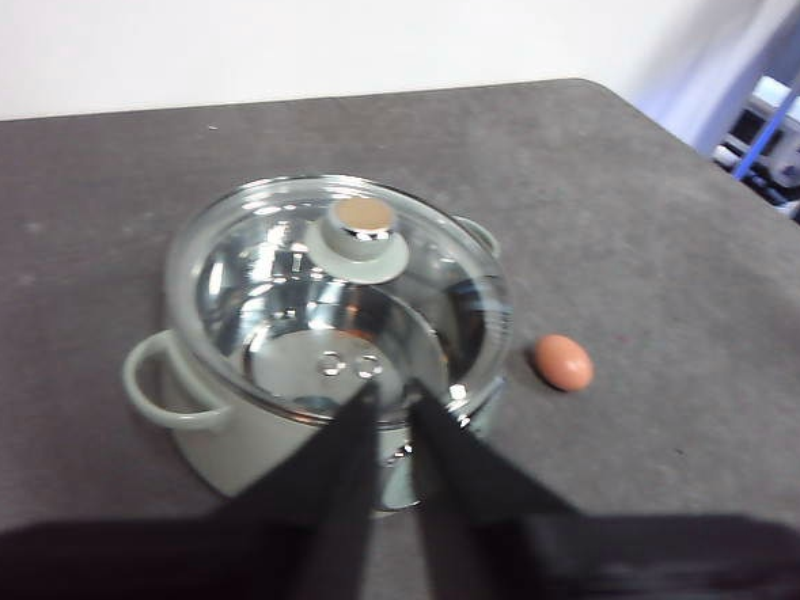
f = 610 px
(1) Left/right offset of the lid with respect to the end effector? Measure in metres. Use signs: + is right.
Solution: -0.065
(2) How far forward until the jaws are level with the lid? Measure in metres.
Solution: 0.367
